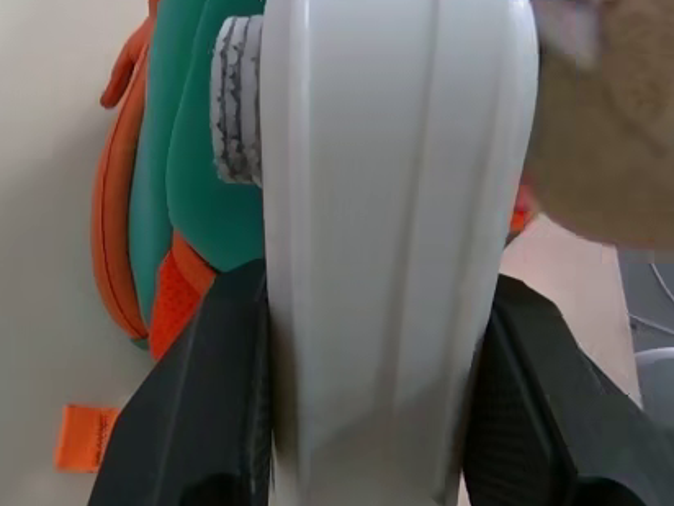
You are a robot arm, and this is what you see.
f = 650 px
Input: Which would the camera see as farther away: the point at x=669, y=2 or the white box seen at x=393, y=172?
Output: The point at x=669, y=2
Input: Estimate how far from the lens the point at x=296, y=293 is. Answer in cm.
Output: 6.8 cm
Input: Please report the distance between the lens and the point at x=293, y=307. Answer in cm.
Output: 6.9 cm
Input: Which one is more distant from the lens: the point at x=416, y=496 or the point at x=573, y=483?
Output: The point at x=416, y=496
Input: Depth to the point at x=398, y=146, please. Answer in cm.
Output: 6.4 cm
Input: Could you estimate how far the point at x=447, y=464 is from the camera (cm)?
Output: 7.8 cm
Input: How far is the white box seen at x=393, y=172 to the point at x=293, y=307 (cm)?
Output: 1.8 cm
